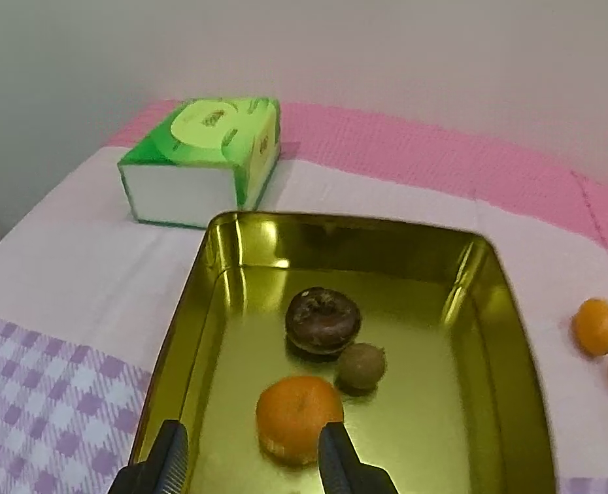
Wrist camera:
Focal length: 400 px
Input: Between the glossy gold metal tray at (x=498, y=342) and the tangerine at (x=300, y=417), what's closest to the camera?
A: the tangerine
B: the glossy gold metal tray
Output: A
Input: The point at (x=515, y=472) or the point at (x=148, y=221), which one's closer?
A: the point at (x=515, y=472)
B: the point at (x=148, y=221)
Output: A
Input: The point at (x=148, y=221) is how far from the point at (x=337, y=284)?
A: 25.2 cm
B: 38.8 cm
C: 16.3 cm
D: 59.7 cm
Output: C
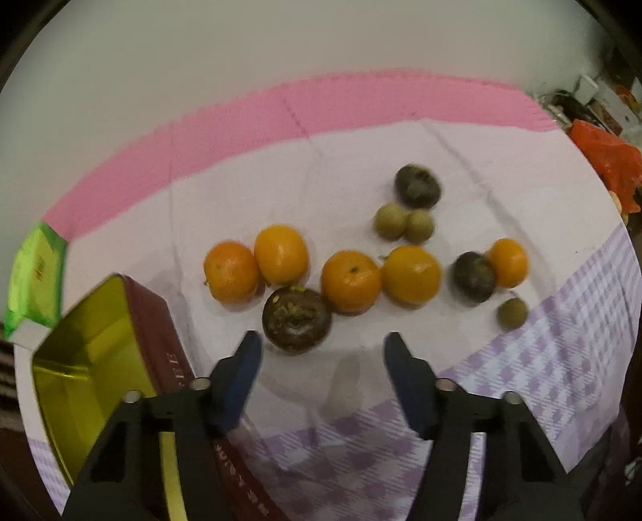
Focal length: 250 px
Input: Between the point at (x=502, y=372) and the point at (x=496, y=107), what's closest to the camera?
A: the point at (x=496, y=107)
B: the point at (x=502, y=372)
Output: B
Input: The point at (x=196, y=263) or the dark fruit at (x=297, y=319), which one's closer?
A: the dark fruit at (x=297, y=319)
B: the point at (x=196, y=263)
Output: A
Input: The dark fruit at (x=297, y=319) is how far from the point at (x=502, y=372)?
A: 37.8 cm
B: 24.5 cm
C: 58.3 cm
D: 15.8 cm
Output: D
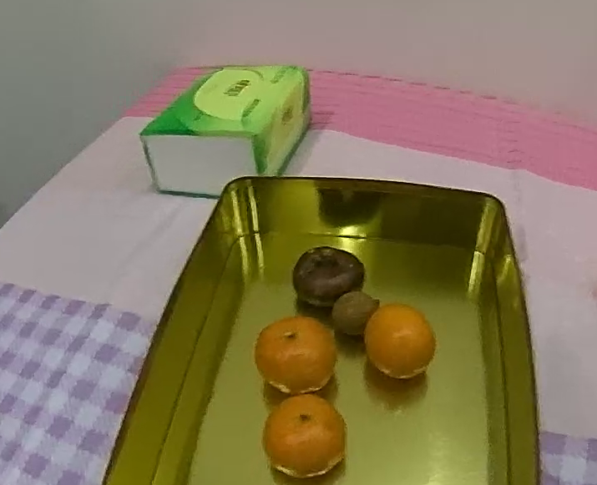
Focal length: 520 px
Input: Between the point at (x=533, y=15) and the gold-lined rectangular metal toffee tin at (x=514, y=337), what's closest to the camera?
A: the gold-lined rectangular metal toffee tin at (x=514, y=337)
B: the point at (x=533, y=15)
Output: A
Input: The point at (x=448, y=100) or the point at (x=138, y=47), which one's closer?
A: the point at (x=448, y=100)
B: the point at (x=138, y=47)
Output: A
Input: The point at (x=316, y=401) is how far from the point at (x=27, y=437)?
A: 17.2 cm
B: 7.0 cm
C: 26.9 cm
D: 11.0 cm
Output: A
